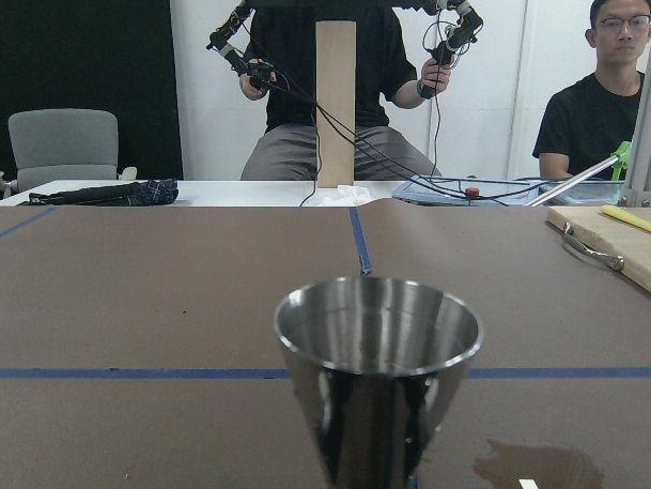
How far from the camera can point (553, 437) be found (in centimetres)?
24.8

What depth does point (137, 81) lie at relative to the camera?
2.255 meters

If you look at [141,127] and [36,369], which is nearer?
[36,369]

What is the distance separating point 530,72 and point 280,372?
2.545 meters

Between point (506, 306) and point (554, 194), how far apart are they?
71.4 centimetres

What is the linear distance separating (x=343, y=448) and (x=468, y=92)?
2.563 meters

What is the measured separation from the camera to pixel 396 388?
0.116m

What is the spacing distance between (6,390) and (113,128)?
2188 mm

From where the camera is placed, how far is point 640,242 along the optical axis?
1.563ft

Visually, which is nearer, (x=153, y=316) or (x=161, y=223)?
(x=153, y=316)

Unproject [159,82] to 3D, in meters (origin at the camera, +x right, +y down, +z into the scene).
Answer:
(-0.757, -0.738, 2.272)

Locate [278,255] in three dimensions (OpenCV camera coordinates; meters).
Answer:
(-0.047, 0.011, 0.501)

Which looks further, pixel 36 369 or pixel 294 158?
pixel 294 158

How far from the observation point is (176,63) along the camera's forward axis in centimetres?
235.5

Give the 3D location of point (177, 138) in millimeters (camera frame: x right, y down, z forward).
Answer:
(-697, -500, 2350)

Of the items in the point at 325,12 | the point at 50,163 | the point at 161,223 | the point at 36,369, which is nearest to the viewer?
the point at 36,369

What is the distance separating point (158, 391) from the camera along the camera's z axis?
285mm

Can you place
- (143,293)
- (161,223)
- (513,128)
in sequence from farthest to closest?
(513,128)
(161,223)
(143,293)

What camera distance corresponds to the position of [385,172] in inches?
59.85

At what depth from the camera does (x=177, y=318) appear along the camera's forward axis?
1.212 feet

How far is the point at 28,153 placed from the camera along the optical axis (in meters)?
2.150

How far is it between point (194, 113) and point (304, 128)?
107.2 cm

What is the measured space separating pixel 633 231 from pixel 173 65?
2.183m
